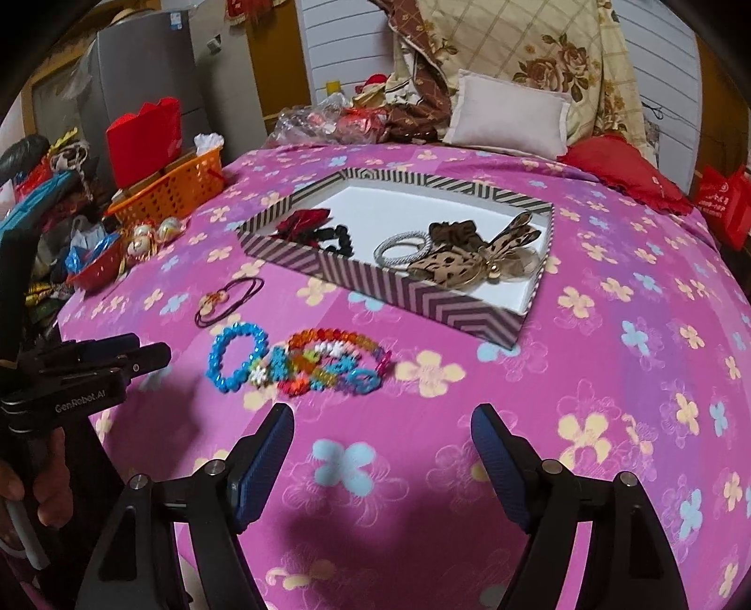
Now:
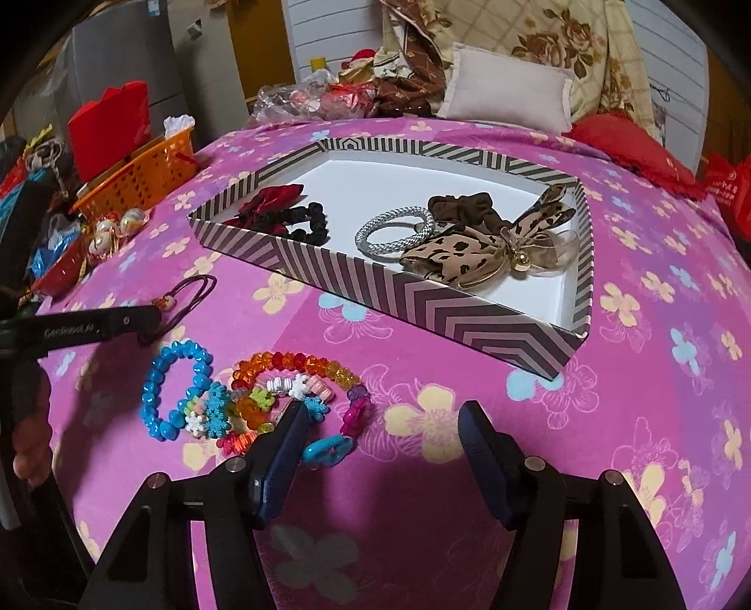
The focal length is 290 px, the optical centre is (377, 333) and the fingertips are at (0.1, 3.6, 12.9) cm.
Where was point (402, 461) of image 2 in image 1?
[406, 396]
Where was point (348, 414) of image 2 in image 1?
[372, 365]
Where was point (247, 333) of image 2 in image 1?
[295, 318]
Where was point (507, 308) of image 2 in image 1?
[473, 297]
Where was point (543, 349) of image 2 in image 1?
[500, 326]
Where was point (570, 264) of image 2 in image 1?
[533, 272]
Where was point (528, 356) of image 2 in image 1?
[491, 331]
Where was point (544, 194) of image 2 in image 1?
[514, 220]
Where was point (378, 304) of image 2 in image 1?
[391, 299]
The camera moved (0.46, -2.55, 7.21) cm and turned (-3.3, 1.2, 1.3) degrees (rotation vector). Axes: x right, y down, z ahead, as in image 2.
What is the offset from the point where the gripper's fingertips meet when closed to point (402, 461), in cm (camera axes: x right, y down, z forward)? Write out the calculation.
Same point in image 1: (406, 396)
Lens distortion: too large to triangulate
Depth by eye ≈ 11.5 cm
Right of the camera ≈ 1.1 cm
Down from the camera ≈ 5.5 cm
From the fingertips = (right, down, depth) - fingertips = (1.1, 5.5, 11.5) - (0.1, 3.6, 12.9) = (1.0, 1.9, -1.4) cm
Would closing now pinch that exact spot? maybe
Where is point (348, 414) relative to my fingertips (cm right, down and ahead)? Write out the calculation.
Same point in image 1: (372, 365)
Lens distortion: small
With the camera's turn undone = (372, 365) rotated by (3.3, -1.2, -1.3) degrees = (366, 348)
Shift in y = 348 - 414 = -66 px
Pixels from centre = 348 - 333 = 15 px
Depth = (focal length · move down - pixels from centre · move ahead) / shift = (290 · (-2.55) - 15 · 7.21) / (-66) = (-739.5 - 108.15) / (-66) = -847.65 / (-66) = 12.8 cm
Right of the camera = (x - centre x) · depth / focal length = (348 - 377) · 12.8 / 290 = -1.3 cm
Down from the camera = (y - centre y) · depth / focal length = (414 - 333) · 12.8 / 290 = 3.6 cm
From the fingertips = (right, down, depth) - fingertips = (-1.3, 3.6, 12.8) - (0.1, 3.6, 12.9) = (-1.4, 0.0, -0.1) cm
Would closing now pinch that exact spot? yes
